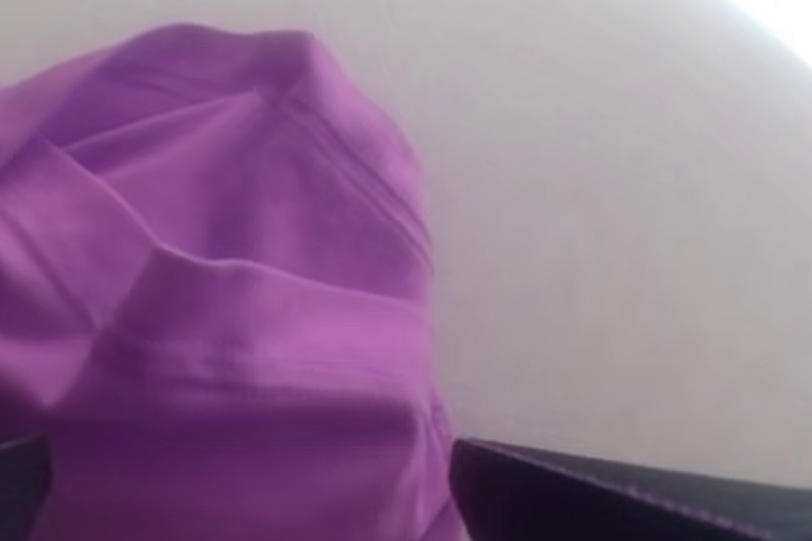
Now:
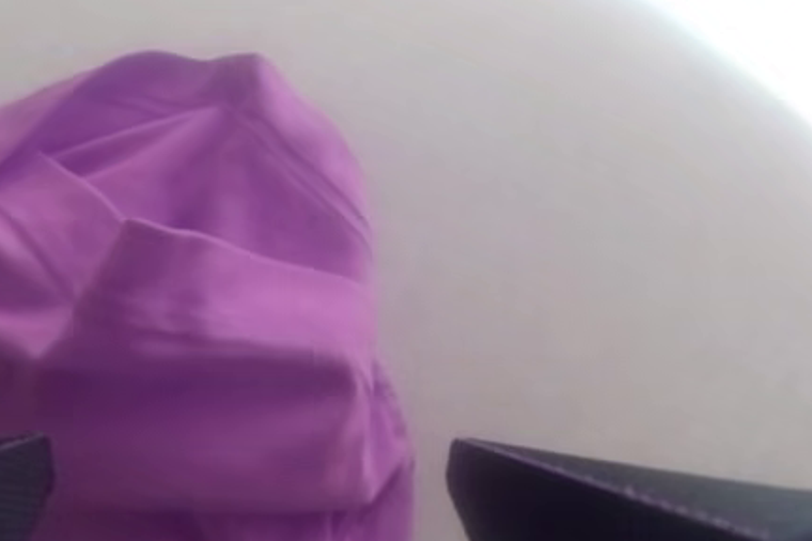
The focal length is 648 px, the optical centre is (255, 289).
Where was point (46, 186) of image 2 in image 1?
[59, 188]
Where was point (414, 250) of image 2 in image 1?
[468, 253]
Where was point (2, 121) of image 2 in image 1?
[11, 107]
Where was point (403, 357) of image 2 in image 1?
[453, 373]
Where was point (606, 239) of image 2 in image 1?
[667, 244]
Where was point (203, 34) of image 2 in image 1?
[236, 5]
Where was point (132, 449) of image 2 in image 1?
[161, 502]
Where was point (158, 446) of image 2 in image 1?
[191, 498]
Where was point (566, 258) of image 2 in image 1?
[627, 264]
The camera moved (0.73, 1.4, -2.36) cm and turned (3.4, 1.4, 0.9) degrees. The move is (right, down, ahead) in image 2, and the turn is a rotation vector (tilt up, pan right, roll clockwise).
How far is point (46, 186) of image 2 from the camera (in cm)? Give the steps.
Match in image 1: (59, 188)
Lens distortion: too large to triangulate
Estimated depth ≈ 17.0 cm
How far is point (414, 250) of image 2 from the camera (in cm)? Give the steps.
Match in image 1: (468, 253)
Lens distortion: small
Corrected for the turn = (468, 253) rotated by (-3.4, -1.4, -0.9) degrees = (450, 288)
Parallax in y = 288 − 250 = 38 px
Pixels from centre = 288 − 289 = -1 px
Depth = (focal length × move down − pixels from centre × move ahead) ÷ parallax = (648 × 1.4 − (-1) × (-2.36)) ÷ 38 = (907.2 − 2.36) ÷ 38 = 904.84 ÷ 38 = 23.8 cm
